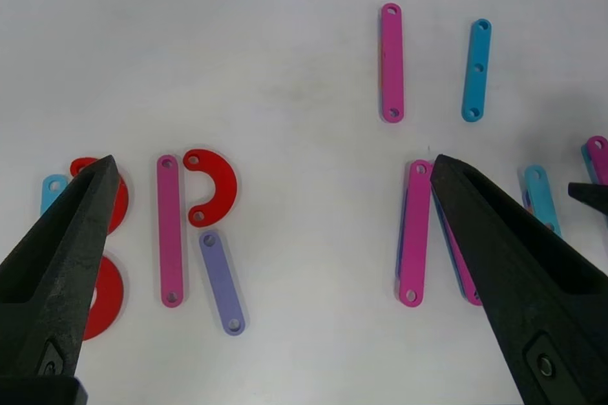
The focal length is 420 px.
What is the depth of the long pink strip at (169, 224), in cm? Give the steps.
True size ≈ 12.9 cm
Endpoints: (168, 155), (172, 306)
Size in pixels = √((172 - 168)² + (306 - 155)²) = 151 px
Depth = focal length × true size / size in pixels = 420 × 12.9 / 151 = 35.9 cm
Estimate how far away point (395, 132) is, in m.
0.397
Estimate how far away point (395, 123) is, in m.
0.400
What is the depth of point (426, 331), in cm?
34.9
